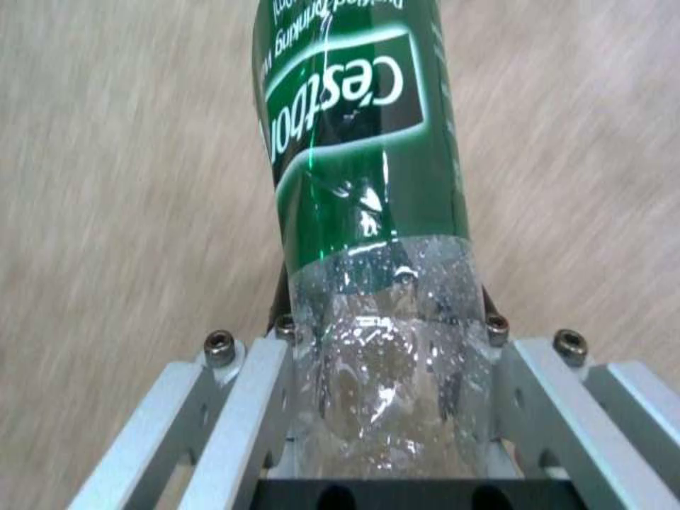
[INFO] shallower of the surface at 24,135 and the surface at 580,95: the surface at 24,135
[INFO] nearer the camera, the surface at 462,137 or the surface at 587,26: the surface at 462,137
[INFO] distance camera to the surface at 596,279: 19.7 cm
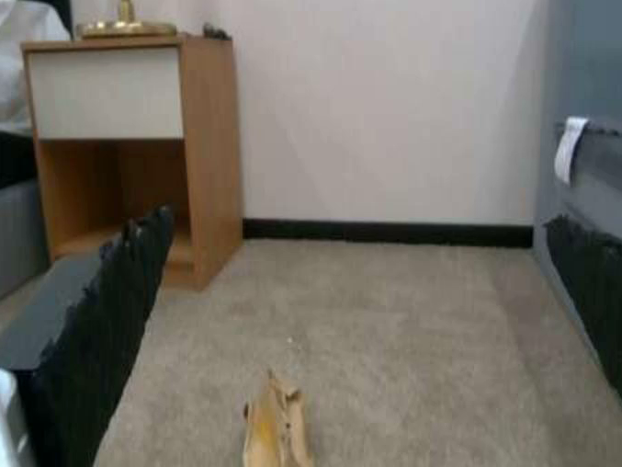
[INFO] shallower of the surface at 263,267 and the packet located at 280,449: the packet located at 280,449
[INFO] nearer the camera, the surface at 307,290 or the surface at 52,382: the surface at 52,382
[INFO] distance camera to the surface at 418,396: 73.0 cm
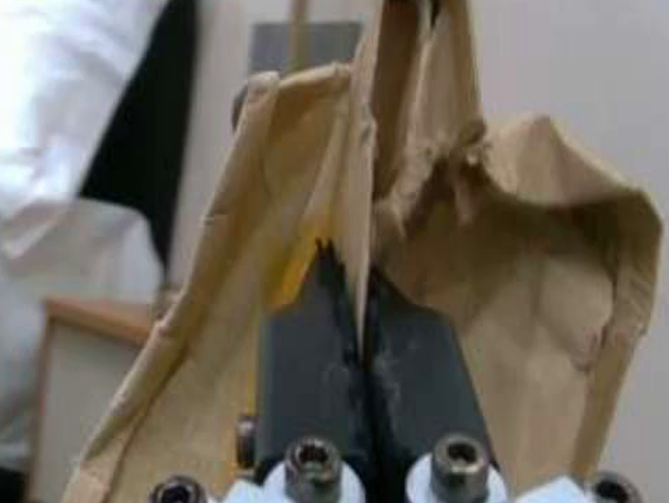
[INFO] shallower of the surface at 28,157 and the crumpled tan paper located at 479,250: the crumpled tan paper located at 479,250
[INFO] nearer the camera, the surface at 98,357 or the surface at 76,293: the surface at 98,357
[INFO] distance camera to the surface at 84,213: 88.5 cm
